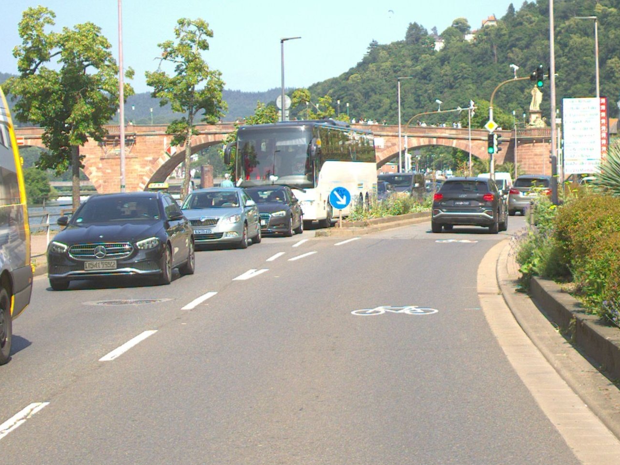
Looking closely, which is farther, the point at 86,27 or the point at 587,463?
the point at 86,27

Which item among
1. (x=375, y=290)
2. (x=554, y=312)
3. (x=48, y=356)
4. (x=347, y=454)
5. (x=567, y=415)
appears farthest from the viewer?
(x=375, y=290)

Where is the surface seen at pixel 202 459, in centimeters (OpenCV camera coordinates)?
(-60, 127, 931)

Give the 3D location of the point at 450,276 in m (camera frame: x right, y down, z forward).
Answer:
(2.24, 0.69, 26.21)

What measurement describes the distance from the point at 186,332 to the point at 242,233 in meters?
20.4

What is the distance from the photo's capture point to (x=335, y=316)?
62.5ft

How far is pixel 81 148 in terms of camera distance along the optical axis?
48155mm

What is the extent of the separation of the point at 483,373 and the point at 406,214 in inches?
1482

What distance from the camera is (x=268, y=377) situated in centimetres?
1303

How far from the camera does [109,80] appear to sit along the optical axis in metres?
46.2

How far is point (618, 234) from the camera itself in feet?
53.9

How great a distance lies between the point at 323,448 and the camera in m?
9.47

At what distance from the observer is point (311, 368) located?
13621mm

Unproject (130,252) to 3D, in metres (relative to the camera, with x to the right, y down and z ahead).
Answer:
(-2.74, 0.30, 25.25)

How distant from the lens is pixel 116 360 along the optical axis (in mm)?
14616

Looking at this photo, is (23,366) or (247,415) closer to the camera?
(247,415)

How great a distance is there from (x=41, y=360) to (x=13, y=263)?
1.15 m

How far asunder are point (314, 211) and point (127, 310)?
29776mm

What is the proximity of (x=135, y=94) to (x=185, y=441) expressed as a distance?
3319 centimetres

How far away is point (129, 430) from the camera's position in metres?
10.5

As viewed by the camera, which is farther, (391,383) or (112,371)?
(112,371)

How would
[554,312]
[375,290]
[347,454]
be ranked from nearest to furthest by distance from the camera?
[347,454] → [554,312] → [375,290]

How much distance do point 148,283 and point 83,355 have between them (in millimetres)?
11397
